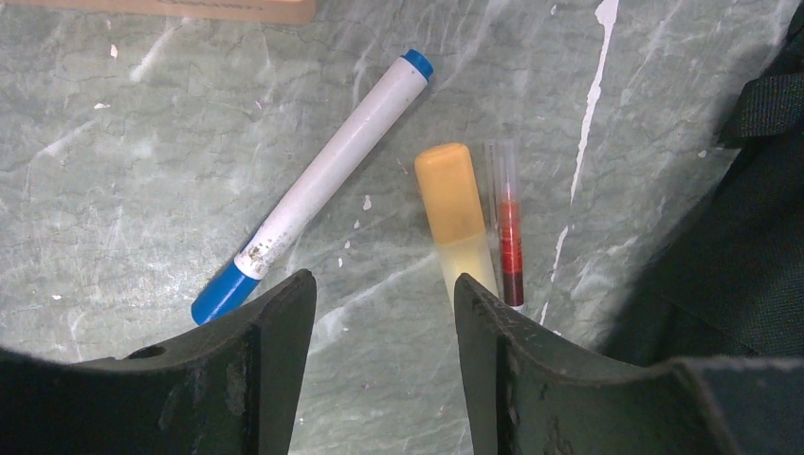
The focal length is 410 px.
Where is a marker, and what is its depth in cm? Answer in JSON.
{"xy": [400, 85], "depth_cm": 15.8}
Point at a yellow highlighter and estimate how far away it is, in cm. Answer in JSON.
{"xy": [445, 172], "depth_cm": 16.8}
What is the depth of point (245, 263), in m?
0.168
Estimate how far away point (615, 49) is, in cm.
18.3
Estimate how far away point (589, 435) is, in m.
0.050
